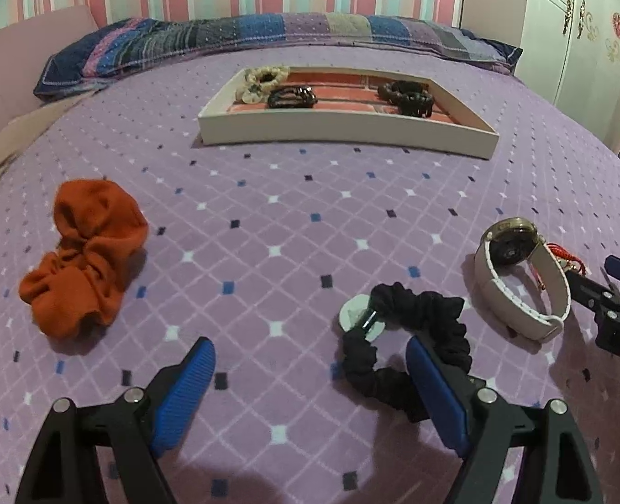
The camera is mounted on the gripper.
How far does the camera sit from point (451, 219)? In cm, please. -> 19.2 cm.
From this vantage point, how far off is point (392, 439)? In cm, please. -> 9.8 cm.
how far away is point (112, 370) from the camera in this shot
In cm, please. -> 11.0 cm.
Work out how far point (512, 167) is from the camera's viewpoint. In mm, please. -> 269 mm.
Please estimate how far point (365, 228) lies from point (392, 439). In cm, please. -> 12.8 cm.
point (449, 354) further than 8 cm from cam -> Yes.
